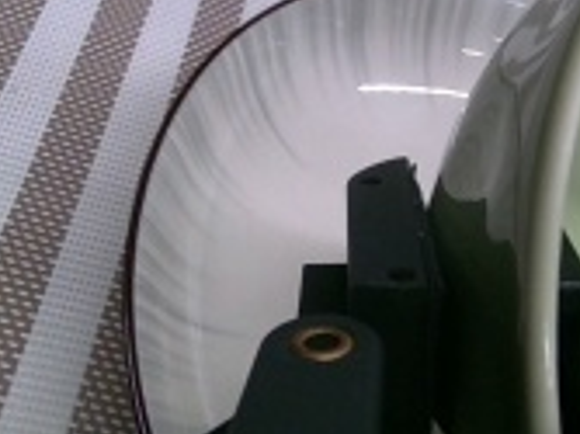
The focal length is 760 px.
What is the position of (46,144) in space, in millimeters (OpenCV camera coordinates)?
(-51, -16, 166)

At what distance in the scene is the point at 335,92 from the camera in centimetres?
18.0

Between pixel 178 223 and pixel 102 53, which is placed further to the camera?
pixel 102 53

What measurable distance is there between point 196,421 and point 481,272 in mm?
68

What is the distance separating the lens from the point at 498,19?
19.5 centimetres

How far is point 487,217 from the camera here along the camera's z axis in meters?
0.077

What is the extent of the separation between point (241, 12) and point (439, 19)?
0.175 feet

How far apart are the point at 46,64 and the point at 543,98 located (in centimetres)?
13.4

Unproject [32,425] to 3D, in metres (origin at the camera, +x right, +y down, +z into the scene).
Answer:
(-0.044, 0.036, 0.138)

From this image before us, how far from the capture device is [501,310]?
71 mm

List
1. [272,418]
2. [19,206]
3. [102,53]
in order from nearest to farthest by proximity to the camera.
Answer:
[272,418] → [19,206] → [102,53]

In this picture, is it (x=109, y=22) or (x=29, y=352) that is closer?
(x=29, y=352)

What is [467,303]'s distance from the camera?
0.259 feet

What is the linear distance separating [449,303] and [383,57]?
0.114 metres

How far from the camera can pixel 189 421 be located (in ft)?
0.408

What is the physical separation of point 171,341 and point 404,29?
102 millimetres

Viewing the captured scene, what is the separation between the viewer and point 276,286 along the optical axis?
155mm

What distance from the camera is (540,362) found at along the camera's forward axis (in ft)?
0.216

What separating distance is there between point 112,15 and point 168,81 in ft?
0.075

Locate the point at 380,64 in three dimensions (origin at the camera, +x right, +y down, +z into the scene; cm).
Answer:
(2.3, -3.8, 18.7)

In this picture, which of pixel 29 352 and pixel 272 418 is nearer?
pixel 272 418

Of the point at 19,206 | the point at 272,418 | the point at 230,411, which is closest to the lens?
the point at 272,418

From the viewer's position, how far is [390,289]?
78mm
